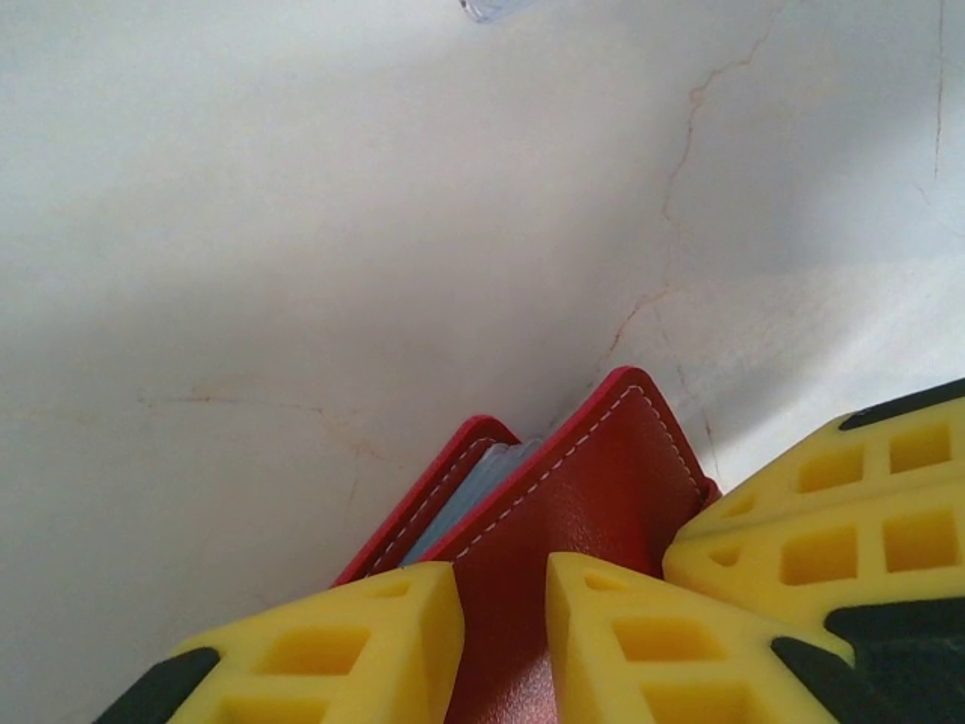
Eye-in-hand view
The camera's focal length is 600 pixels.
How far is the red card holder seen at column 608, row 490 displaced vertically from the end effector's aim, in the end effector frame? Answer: Up by 0.009 m.
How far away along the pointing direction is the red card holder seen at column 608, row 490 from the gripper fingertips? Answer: 0.012 m.
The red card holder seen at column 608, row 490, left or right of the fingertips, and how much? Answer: Right by 0.020 m.
